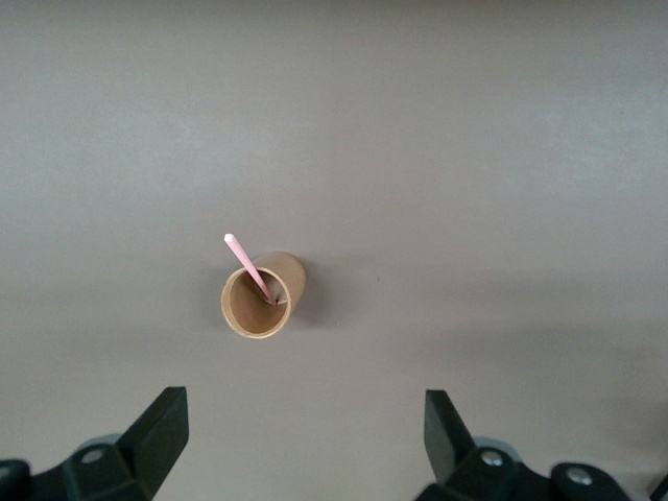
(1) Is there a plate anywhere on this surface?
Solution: No, there is no plate in view.
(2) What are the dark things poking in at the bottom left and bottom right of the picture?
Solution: They are the black jaws of the gripper.
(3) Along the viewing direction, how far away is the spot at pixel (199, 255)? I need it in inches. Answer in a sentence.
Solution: That's 23.0 inches.
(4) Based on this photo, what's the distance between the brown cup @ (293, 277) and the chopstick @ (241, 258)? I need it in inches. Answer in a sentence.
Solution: I get 4.4 inches.
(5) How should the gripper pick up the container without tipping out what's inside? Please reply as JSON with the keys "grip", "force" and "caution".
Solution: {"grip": "close the jaws on opposite sides of the outer wall", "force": "gentle but firm", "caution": "keep it upright and avoid knocking the part that sticks out of the top"}
